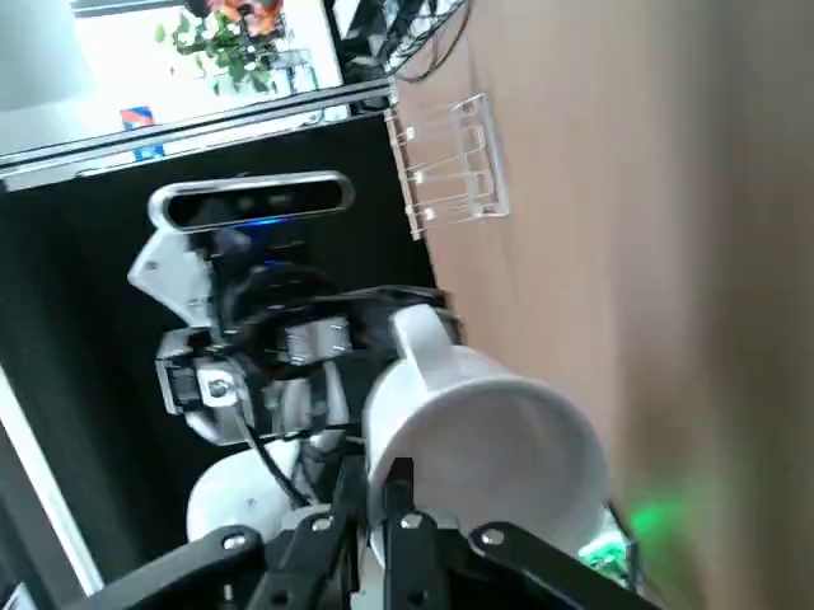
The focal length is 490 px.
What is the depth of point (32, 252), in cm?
125.5
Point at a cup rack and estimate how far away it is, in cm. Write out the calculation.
Position in the image: (455, 184)
Opposite edges: (437, 108), (462, 221)
Span in the image = sqrt((462 - 437)^2 + (221 - 108)^2) = 116 px
Actual span: about 26.1 cm
Distance = focal length * actual span / span in the image = 490 * 26.1 / 116 = 110.2 cm
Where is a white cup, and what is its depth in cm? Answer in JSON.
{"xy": [501, 450], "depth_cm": 18.4}
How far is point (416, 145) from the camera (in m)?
1.291
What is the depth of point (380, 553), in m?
0.129
